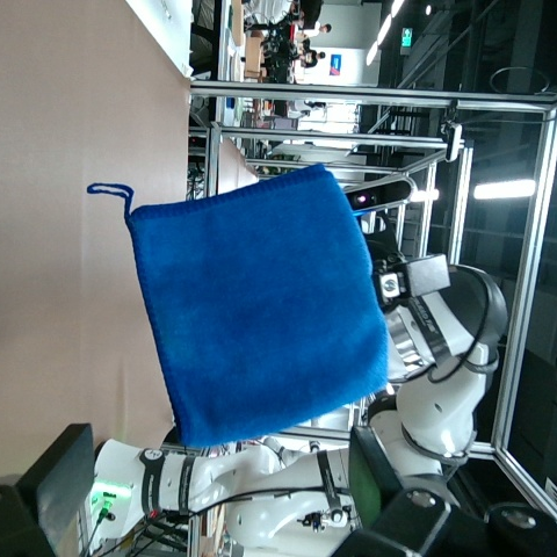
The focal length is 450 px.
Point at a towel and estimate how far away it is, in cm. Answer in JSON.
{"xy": [258, 303], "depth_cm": 29.3}
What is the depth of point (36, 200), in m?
0.645
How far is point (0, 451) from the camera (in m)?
0.602
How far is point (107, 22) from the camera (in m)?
0.822
